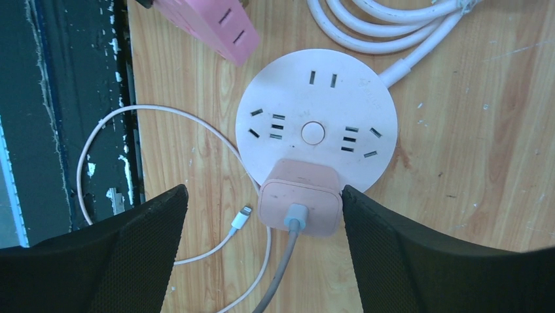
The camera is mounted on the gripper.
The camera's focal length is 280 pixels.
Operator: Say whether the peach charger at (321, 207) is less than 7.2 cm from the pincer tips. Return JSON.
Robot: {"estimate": true}
